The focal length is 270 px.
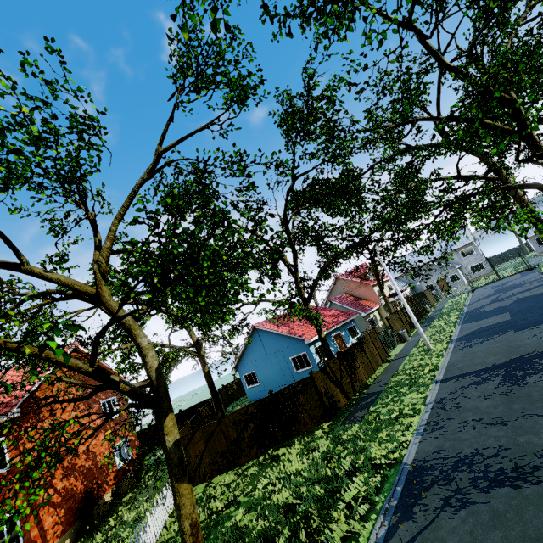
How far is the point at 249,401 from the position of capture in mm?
28656

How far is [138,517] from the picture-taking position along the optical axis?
12.4 metres

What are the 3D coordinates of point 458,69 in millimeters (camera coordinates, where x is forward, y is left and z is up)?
(10648, -7337, 7903)

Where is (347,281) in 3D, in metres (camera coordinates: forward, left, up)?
(39.41, -11.02, -1.42)

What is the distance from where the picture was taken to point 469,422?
30.0ft

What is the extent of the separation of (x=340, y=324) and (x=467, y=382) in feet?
49.6

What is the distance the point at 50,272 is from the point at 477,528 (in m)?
11.9

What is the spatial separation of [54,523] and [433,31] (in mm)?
24356

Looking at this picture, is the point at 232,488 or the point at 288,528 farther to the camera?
the point at 232,488

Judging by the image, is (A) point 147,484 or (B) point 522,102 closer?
(B) point 522,102

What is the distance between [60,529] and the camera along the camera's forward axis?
40.7 ft

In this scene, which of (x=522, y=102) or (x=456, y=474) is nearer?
(x=522, y=102)

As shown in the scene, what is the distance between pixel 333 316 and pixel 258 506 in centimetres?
2141

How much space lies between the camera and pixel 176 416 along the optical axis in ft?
84.8

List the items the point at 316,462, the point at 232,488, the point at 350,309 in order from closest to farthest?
the point at 316,462 → the point at 232,488 → the point at 350,309

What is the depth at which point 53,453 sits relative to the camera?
7.04m

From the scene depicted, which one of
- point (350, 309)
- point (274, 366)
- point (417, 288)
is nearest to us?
point (274, 366)

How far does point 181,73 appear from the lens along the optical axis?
8.47 meters

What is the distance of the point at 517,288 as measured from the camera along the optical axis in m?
26.8

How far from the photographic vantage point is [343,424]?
13359 mm

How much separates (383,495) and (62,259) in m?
12.8

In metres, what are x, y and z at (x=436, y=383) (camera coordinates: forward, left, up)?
(13.52, -8.21, -5.55)

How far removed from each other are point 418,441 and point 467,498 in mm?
3149
